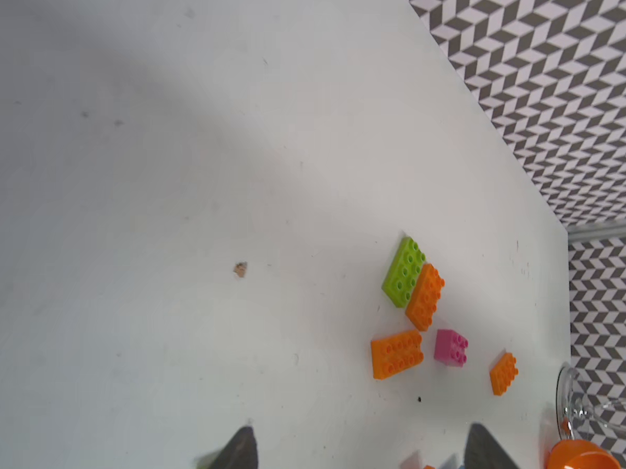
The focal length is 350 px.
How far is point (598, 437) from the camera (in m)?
0.74
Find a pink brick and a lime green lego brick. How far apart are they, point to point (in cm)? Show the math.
Pink brick: pixel (451, 343), depth ≈ 38.7 cm
Lime green lego brick: pixel (409, 260), depth ≈ 36.0 cm
Offset in the image plane ≈ 10.0 cm
Depth offset = 38.7 − 36.0 = 2.7 cm
Distance = √(offset in the image plane² + depth offset²) = √(10.0² + 2.7²) = 10.4 cm
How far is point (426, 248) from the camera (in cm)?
40.9
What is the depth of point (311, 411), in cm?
26.9
